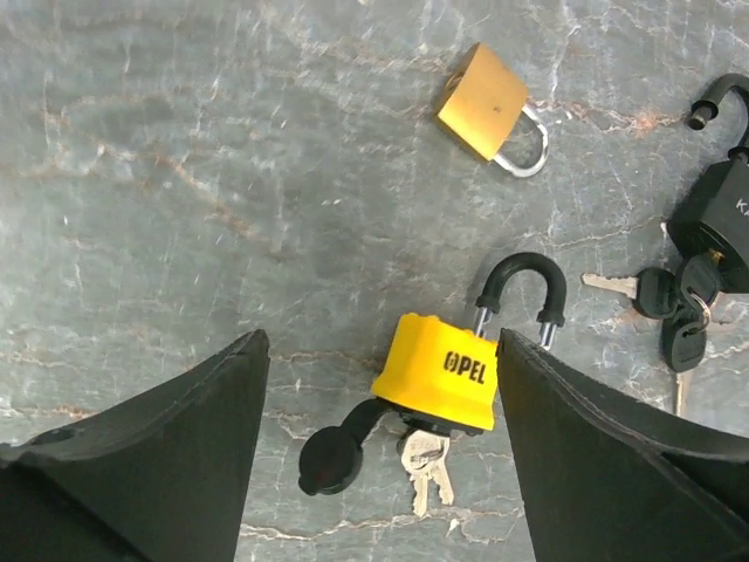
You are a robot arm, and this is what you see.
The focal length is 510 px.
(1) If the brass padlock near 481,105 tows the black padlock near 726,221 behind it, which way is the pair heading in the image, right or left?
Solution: Left
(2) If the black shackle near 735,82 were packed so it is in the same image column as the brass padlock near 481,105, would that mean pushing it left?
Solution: Yes
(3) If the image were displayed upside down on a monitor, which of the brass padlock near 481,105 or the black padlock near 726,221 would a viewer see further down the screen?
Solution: The brass padlock
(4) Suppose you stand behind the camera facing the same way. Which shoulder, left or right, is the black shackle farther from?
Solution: Left
